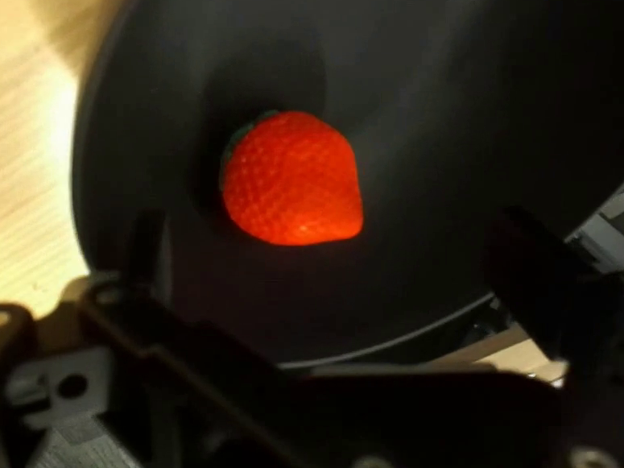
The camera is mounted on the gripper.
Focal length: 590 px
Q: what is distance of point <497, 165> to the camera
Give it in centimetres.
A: ~21.7 centimetres
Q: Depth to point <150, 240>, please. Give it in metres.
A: ~0.133 metres
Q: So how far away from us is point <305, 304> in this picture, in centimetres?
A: ~20.5 centimetres
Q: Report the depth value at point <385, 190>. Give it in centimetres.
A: ~22.5 centimetres
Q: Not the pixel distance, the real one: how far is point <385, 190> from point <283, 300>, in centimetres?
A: ~5.8 centimetres
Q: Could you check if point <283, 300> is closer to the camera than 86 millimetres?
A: no
